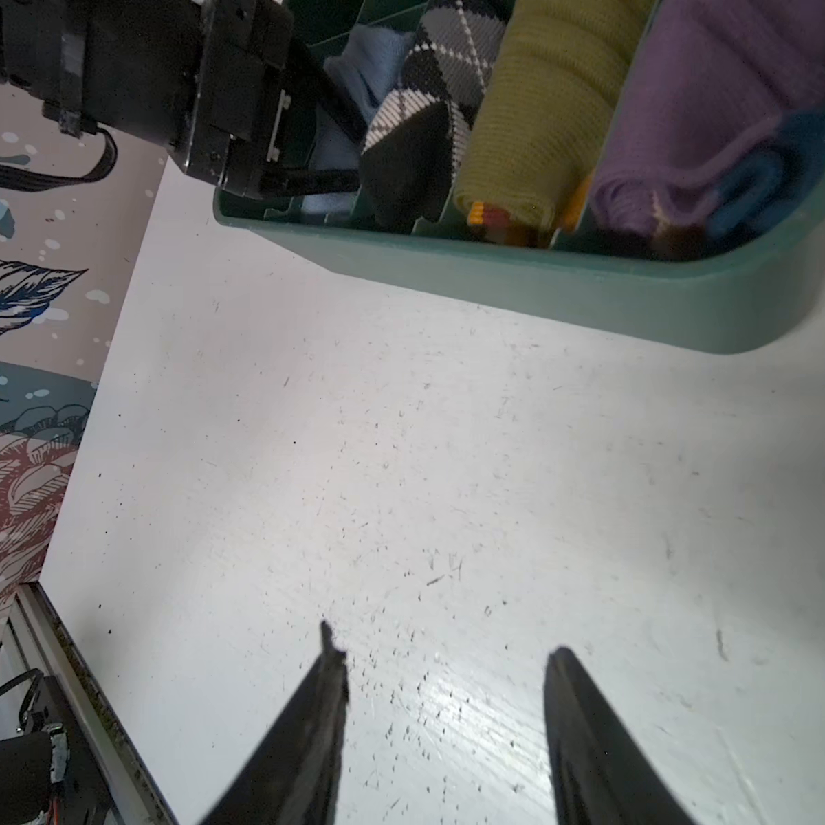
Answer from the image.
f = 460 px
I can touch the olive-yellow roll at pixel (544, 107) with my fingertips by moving 3.6 centimetres right, 10.1 centimetres up and 11.9 centimetres forward.
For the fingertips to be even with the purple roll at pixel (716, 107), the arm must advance 8.0 centimetres.
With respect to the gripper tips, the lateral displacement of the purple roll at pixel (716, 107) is 7.4 centimetres right.
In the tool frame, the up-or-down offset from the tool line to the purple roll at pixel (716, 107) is 9.9 centimetres up.
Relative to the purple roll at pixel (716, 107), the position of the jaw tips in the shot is lower.
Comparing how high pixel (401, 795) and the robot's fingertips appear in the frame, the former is lower.
